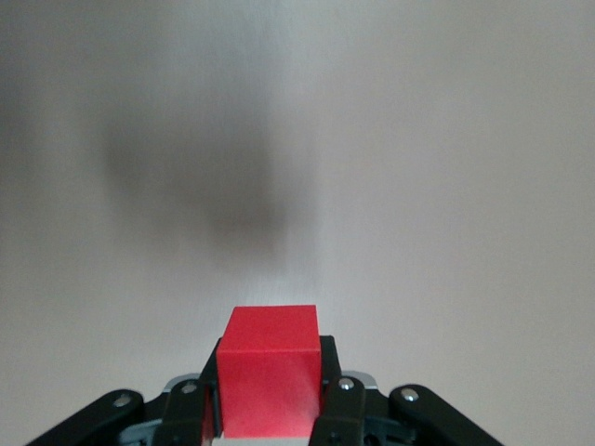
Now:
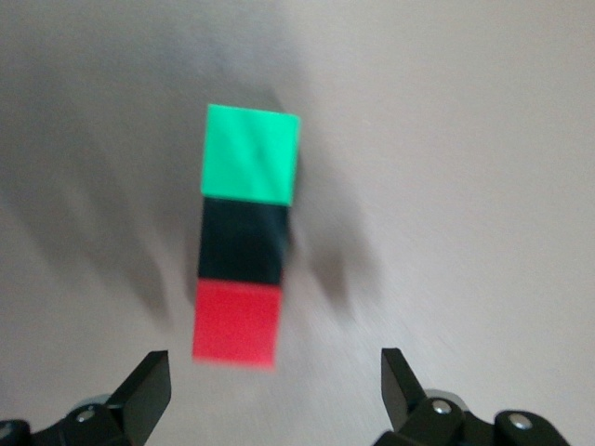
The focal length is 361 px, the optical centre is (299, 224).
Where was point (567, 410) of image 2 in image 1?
[368, 61]
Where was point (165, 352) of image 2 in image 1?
on the gripper
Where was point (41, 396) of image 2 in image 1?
out of view
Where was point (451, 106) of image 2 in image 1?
out of view
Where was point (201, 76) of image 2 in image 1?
out of view
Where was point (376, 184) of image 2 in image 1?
out of view
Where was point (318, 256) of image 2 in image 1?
out of view
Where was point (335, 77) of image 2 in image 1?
out of view
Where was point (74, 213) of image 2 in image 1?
out of view
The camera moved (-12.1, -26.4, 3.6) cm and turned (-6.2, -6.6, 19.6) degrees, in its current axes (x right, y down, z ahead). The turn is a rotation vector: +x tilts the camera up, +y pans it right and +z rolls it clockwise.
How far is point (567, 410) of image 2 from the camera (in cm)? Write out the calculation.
Same point in image 1: (368, 61)
Lens distortion: small
With the camera's turn undone = (368, 61) rotated by (6.2, 6.6, -19.6) degrees = (346, -15)
Disparity in y = -15 - 410 = -425 px
Pixels from centre = -15 - 224 = -239 px
Depth = (focal length * move down - pixels from centre * move ahead) / disparity = (361 * (-26.4) - (-239) * 3.6) / (-425) = (-9530.4 - (-860.4)) / (-425) = -8670 / (-425) = 20.4 cm
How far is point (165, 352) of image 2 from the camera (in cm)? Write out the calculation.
Same point in image 1: it moves with the camera, so can't triangulate
Estimated depth ≈ 14.6 cm
